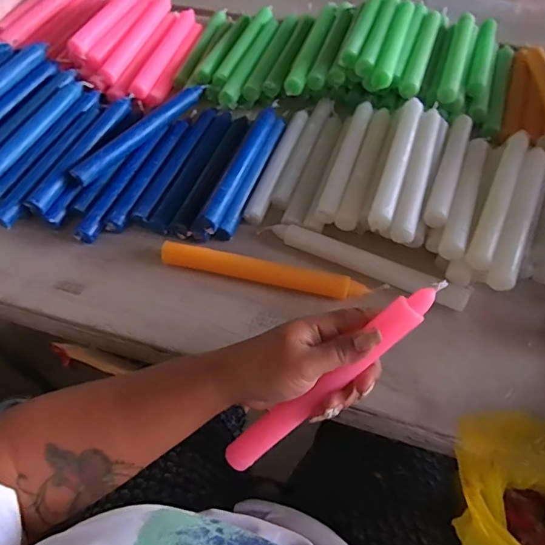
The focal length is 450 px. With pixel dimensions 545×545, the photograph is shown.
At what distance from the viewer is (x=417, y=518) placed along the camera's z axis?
0.458 meters

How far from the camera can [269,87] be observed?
0.592m

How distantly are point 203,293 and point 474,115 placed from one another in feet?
1.382

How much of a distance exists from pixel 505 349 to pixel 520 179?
0.176m

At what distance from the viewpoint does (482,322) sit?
17.24 inches

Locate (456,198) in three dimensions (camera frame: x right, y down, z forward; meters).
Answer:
(0.187, -0.075, 0.457)

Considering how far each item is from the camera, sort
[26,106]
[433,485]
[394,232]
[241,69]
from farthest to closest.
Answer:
[241,69]
[26,106]
[433,485]
[394,232]

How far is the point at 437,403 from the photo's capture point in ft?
1.258

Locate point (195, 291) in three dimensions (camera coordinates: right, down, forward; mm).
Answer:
(-77, 19, 455)

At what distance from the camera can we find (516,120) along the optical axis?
583 mm

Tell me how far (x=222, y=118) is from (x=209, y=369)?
374 millimetres

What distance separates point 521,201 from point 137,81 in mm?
493

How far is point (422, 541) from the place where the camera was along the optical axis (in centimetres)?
44.2

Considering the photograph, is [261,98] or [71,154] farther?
[261,98]

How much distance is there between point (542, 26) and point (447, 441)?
688 mm

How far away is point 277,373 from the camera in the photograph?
317mm

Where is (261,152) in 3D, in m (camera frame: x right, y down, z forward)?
(-0.013, -0.144, 0.538)

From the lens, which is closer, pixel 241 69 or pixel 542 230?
pixel 542 230

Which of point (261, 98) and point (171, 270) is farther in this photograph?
point (261, 98)

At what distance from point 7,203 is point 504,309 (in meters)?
0.517

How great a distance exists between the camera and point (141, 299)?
1.469ft

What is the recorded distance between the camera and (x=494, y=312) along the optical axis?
0.440 m

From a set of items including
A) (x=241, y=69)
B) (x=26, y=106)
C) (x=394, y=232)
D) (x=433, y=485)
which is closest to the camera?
(x=394, y=232)
